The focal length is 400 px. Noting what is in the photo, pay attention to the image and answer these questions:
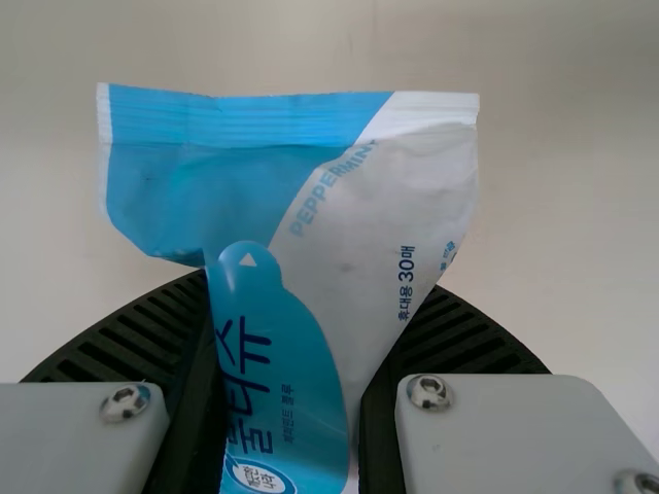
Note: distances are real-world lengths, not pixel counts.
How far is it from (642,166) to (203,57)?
28.7 cm

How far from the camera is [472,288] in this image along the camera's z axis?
0.255 m

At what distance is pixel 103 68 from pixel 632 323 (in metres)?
0.369

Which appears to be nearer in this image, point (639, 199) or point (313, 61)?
point (313, 61)

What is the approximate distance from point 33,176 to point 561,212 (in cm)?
31.7

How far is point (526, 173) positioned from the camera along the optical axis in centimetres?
25.4

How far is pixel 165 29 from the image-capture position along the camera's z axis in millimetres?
222

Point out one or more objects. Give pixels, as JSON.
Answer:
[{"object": "wet wipes pack", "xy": [339, 237]}]

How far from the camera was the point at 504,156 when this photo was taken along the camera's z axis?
25.1 cm

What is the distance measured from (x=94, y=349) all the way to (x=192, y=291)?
27mm

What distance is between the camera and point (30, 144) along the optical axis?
0.715ft

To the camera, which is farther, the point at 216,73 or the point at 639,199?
the point at 639,199

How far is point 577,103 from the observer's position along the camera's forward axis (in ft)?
0.837

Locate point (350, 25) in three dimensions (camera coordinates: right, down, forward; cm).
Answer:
(1.2, -12.6, 23.4)

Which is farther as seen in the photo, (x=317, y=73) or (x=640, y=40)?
(x=640, y=40)

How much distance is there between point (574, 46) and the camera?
25.2cm

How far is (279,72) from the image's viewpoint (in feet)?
0.759

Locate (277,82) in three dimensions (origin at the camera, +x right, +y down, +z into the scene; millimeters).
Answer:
(-30, -91, 232)
